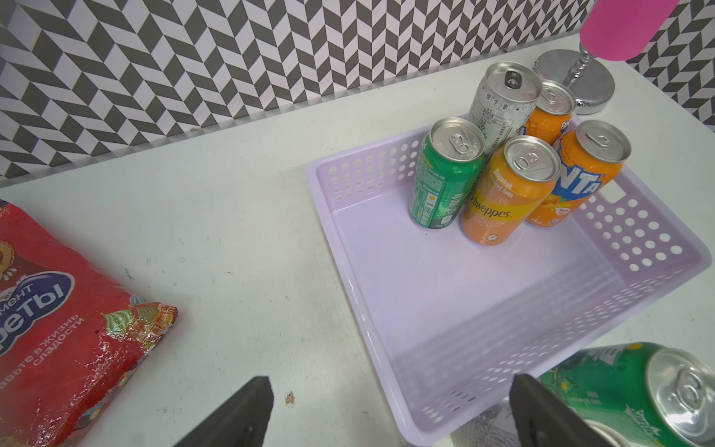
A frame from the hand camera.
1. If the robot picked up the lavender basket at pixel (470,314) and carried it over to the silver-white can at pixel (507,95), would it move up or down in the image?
up
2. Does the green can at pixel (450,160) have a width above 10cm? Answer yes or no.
no
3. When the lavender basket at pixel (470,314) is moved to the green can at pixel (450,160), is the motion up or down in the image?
up
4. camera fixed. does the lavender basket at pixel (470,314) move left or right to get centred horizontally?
left
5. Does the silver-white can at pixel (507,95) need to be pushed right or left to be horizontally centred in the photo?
left
